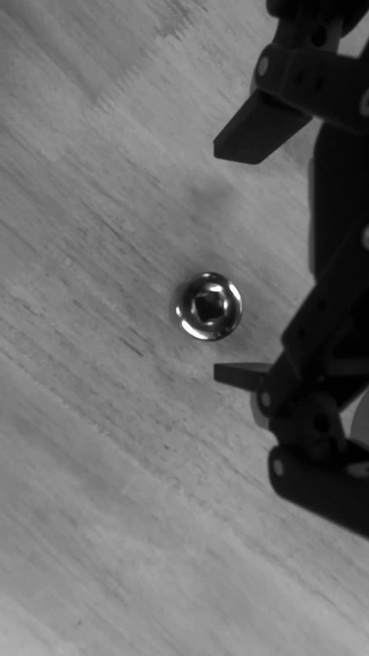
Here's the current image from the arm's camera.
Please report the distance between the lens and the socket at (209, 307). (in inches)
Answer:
~6.6 inches
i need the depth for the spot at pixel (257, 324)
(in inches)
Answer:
~6.8 inches
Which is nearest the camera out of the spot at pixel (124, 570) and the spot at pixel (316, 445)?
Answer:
the spot at pixel (316, 445)
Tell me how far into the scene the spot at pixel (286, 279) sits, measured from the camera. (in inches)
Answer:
~6.8 inches
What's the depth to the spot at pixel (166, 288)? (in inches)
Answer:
~6.6 inches
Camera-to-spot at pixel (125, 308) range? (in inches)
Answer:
~6.5 inches
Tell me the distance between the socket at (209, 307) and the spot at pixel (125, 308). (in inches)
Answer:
~1.5 inches
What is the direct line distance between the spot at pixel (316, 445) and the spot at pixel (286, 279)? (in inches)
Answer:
~3.4 inches
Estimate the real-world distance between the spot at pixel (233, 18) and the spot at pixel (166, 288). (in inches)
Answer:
~4.9 inches
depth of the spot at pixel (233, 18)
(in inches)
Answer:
~6.6 inches
